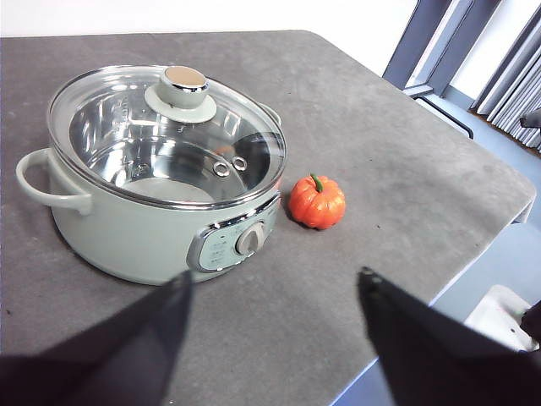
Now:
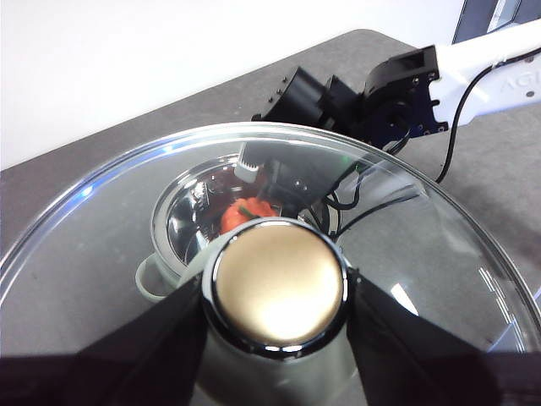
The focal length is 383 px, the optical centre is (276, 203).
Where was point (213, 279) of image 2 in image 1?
moved
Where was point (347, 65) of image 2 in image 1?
[293, 56]
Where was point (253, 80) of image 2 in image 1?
[195, 40]
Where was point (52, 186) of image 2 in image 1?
out of view
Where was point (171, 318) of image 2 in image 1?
on the gripper
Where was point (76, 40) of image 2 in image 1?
out of view
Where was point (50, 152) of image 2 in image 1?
out of view
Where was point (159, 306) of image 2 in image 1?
on the gripper
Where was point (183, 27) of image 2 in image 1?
out of view
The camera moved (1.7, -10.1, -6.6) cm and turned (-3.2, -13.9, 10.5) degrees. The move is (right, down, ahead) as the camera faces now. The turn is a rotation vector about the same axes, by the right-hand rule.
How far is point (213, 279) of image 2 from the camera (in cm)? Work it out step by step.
Match in image 1: it moved, so can't triangulate
Depth ≈ 10.7 cm
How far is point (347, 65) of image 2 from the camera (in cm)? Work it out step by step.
Match in image 1: (293, 56)
Lens distortion: small
Corrected for the turn = (293, 56) rotated by (3.2, 13.9, -10.5) degrees = (359, 16)
Shift in y = 16 − 65 = -49 px
Pixels from centre = 16 − 203 = -187 px
Depth = (focal length × move down − pixels from centre × move ahead) / shift = (383 × (-10.1) − (-187) × (-6.6)) / (-49) = (-3868.3 − 1234.2) / (-49) = -5102.5 / (-49) = 104.1 cm
